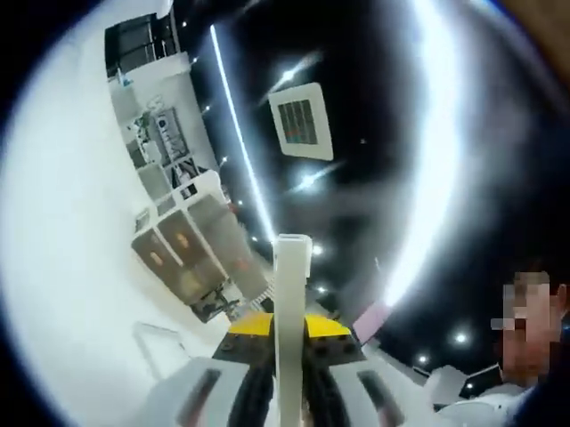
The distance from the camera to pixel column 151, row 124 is 328.5 cm.
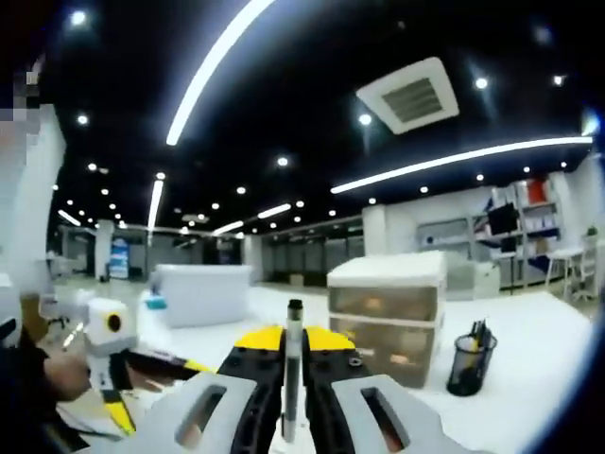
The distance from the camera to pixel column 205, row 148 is 281.7 cm.
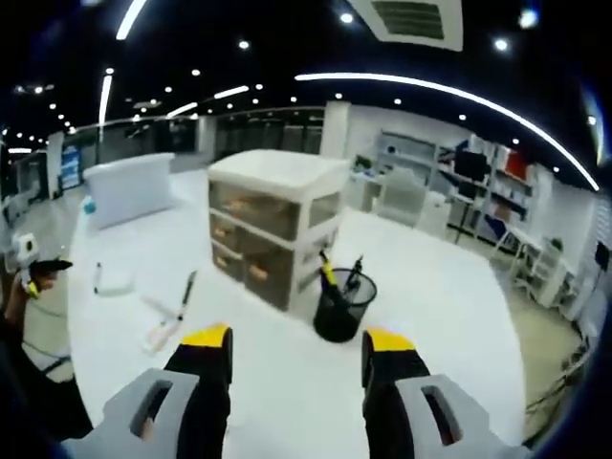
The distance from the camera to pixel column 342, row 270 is 33.0 cm.
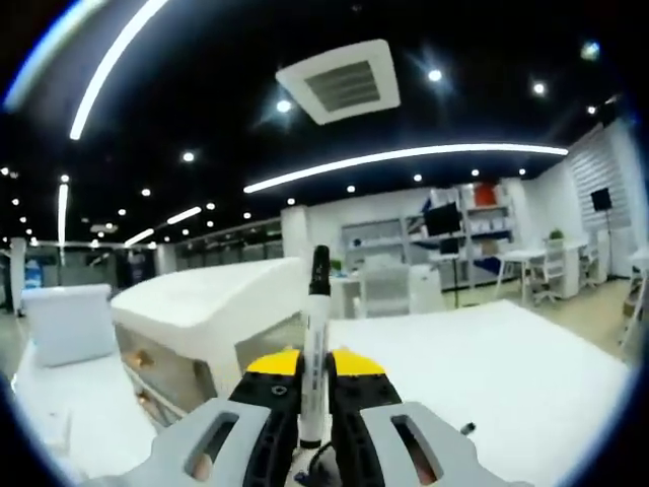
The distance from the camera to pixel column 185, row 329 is 10.0 cm.
